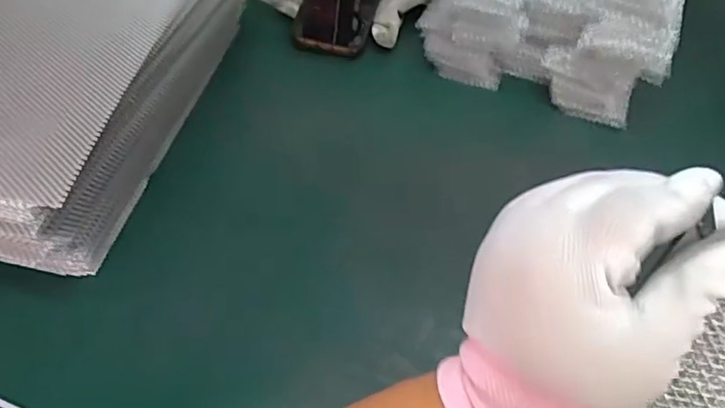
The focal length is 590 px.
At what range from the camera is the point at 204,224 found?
50.6 centimetres

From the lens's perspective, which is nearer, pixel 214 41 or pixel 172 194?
pixel 172 194

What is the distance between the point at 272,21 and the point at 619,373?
1.826 feet

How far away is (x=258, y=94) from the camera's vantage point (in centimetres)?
59.2

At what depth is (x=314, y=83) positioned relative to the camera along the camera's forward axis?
60.7 cm

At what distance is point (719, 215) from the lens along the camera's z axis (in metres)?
0.218

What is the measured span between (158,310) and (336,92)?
0.892 ft

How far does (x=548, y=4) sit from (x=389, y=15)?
188 mm

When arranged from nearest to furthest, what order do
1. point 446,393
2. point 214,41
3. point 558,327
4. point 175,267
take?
point 558,327
point 446,393
point 175,267
point 214,41

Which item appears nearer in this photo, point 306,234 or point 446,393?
point 446,393

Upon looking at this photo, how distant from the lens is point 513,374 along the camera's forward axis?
216 millimetres

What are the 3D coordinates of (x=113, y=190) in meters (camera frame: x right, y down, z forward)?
(-0.196, -0.011, 0.476)

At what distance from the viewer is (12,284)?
45.0 cm

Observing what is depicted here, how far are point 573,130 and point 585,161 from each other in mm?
36

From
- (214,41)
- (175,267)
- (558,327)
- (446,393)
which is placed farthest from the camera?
(214,41)

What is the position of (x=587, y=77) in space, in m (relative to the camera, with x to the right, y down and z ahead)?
(0.227, -0.128, 0.586)

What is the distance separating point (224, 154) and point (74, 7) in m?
0.216

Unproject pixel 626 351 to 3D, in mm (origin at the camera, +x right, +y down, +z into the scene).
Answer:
(95, 53, 210)

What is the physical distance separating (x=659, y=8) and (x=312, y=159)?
13.19 inches

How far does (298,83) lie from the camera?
605mm

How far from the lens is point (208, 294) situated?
0.483 meters

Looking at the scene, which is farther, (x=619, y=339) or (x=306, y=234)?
(x=306, y=234)

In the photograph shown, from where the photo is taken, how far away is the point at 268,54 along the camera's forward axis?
0.631 meters
